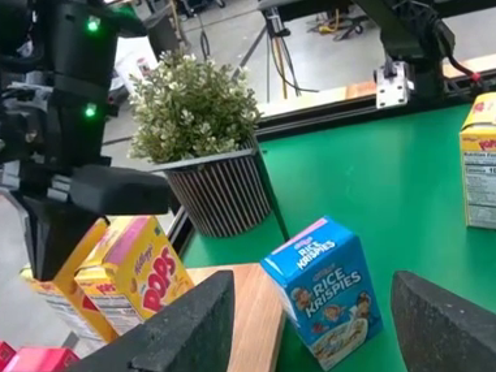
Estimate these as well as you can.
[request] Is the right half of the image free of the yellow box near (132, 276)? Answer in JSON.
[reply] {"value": "yes"}
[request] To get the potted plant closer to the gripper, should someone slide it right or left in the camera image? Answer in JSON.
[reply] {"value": "right"}
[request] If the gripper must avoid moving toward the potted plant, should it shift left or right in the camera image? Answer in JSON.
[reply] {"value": "right"}
